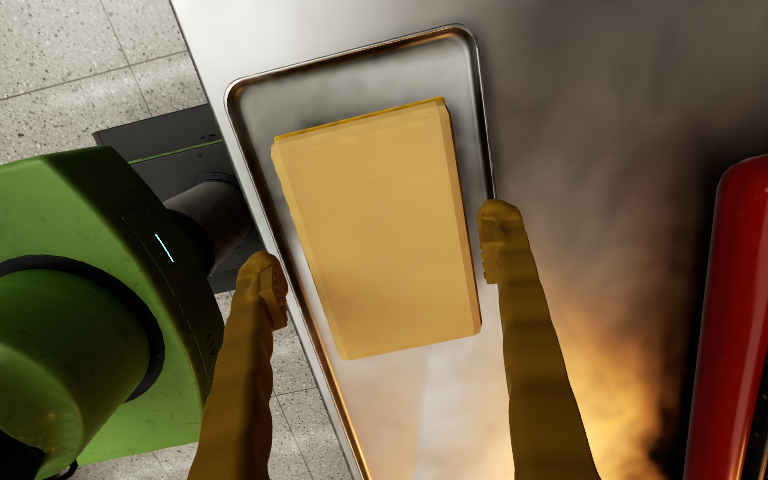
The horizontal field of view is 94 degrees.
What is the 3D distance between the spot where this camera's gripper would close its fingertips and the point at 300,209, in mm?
42

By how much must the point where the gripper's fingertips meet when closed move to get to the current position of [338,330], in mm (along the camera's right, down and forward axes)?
(-21, 42, 11)

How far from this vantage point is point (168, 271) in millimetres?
413

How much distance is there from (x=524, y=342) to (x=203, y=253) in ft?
2.168

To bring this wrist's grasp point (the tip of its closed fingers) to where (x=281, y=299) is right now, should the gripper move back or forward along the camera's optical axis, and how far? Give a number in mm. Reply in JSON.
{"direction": "back", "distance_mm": 27}

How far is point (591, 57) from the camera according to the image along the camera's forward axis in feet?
0.584

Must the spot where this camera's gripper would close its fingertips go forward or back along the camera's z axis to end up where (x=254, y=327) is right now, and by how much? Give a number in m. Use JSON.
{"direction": "back", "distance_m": 0.056}

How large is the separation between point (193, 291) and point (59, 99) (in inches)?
38.72

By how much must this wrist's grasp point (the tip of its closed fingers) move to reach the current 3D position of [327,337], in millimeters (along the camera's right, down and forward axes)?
(-35, 59, 60)

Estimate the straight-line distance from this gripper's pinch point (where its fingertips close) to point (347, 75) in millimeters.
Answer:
87

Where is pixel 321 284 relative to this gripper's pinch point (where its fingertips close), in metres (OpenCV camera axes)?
(-0.028, 0.018, 0.001)

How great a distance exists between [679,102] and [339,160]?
180 mm

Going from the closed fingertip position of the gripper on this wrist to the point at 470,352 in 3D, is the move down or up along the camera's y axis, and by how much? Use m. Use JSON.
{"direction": "down", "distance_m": 0.071}

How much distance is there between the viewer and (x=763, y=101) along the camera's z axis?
187mm

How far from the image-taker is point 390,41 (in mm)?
165

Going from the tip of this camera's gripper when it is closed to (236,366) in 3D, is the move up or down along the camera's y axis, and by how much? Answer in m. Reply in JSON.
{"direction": "down", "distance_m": 0.031}

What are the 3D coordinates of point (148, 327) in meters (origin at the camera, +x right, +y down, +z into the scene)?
(-0.263, 0.098, 0.400)

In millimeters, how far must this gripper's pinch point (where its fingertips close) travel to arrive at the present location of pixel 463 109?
84

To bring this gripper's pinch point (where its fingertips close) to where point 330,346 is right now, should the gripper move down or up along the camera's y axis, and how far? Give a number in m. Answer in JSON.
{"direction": "down", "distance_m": 0.066}

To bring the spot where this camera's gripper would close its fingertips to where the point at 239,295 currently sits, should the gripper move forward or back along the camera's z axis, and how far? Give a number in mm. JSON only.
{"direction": "back", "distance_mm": 33}
